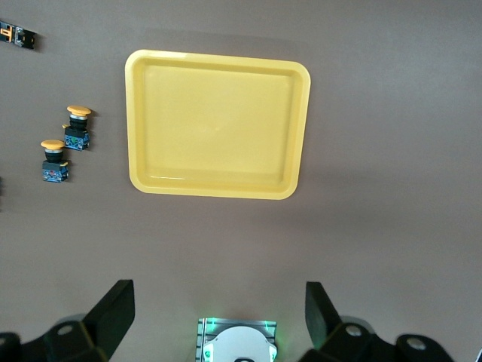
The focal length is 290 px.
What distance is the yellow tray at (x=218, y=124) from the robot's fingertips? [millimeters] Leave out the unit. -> 444
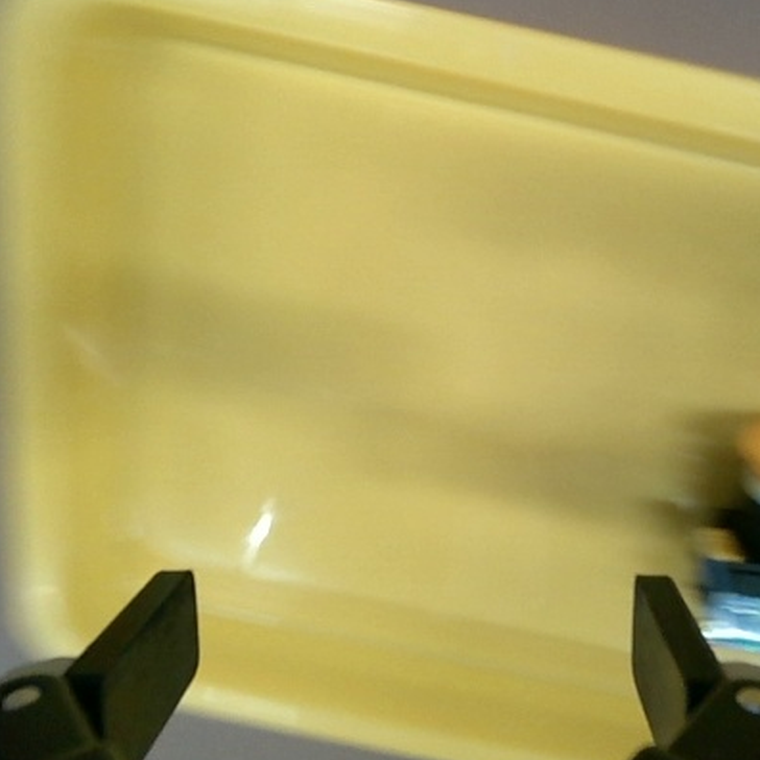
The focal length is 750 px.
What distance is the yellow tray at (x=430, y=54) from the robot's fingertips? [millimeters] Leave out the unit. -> 129
